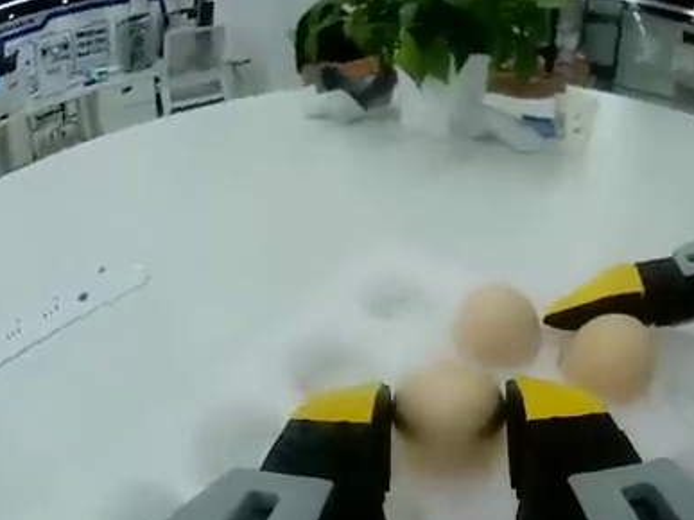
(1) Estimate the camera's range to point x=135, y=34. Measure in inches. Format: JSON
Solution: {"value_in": 91.7}
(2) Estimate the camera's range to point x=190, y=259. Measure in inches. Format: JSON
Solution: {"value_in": 11.3}
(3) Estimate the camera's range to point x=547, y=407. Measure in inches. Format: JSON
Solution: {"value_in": 3.2}
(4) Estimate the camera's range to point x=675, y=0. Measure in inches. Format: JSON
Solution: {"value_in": 105.0}
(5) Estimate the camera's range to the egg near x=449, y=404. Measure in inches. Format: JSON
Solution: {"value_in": 4.0}
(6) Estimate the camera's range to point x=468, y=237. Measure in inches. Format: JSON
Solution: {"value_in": 11.5}
